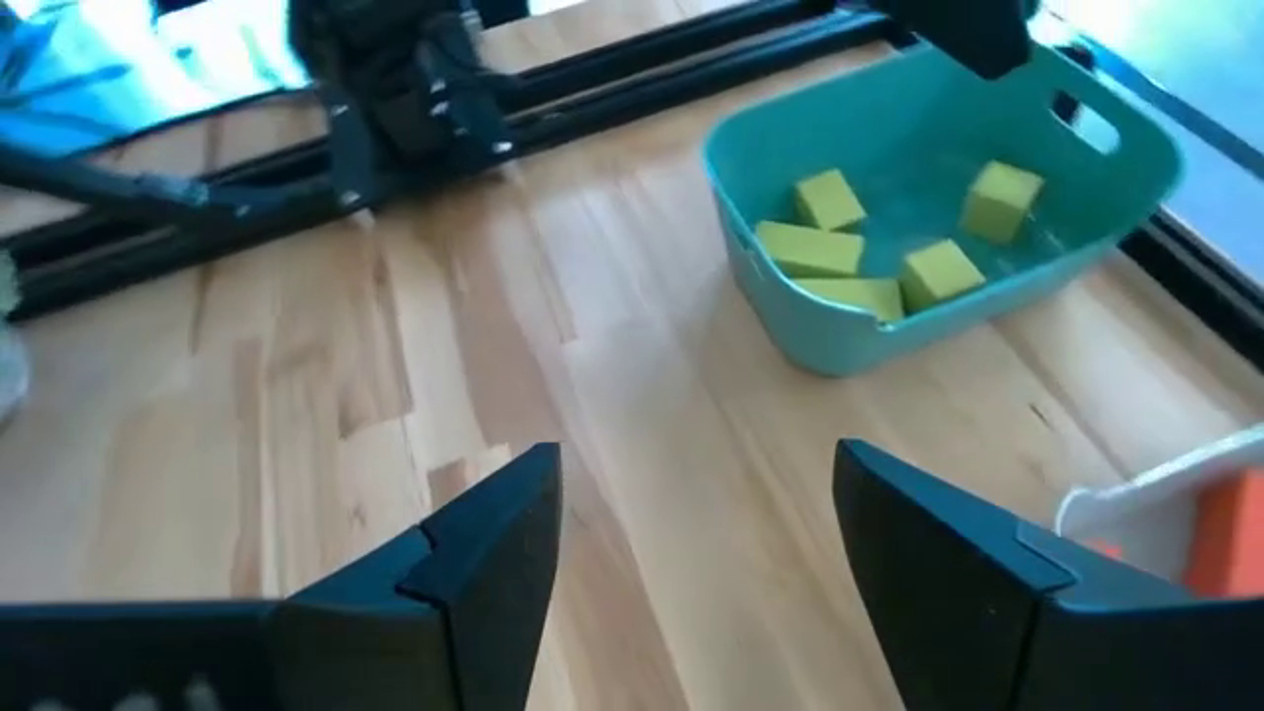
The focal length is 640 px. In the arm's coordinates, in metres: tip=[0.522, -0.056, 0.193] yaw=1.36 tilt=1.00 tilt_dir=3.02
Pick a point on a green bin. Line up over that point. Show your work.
Green bin: pixel (830, 352)
Where the gripper would land: (736, 680)
Offset right in the image ≈ 0.058 m
Offset up in the image ≈ 0.137 m
Image right, in the arm's axes = (cos(yaw), sin(yaw)) = (cos(1.36), sin(1.36)) = (0.209, 0.978)
Image up, in the arm's axes = (-sin(yaw), cos(yaw)) = (-0.978, 0.209)
Move = offset right × image right + offset up × image up = 0.058 × (0.209, 0.978) + 0.137 × (-0.978, 0.209) = (-0.122, 0.085) m
Goal = tip + move = (0.522, -0.056) + (-0.122, 0.085) = (0.400, 0.029) m
Length of the move = √((-0.122)² + 0.085²) = 0.149 m
Lined up before moving (within 0.02 m)? 0.149 ≥ 0.02, so no
